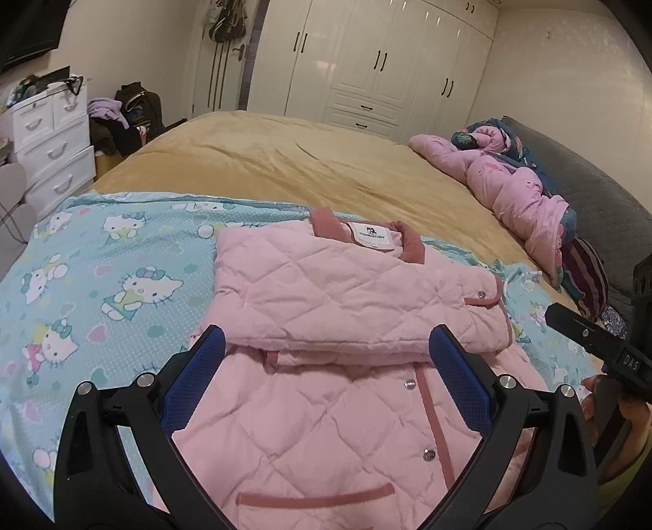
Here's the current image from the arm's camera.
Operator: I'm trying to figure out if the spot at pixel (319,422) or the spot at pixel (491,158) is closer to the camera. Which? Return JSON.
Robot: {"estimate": "spot at pixel (319,422)"}
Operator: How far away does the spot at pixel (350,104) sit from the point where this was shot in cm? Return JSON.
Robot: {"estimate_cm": 216.4}
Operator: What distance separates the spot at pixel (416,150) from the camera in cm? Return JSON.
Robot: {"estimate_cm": 148.8}
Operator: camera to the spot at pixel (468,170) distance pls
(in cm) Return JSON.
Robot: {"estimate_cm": 115.6}
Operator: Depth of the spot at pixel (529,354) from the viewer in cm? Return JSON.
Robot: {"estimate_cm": 35.0}
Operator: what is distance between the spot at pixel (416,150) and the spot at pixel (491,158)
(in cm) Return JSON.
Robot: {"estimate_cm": 54.4}
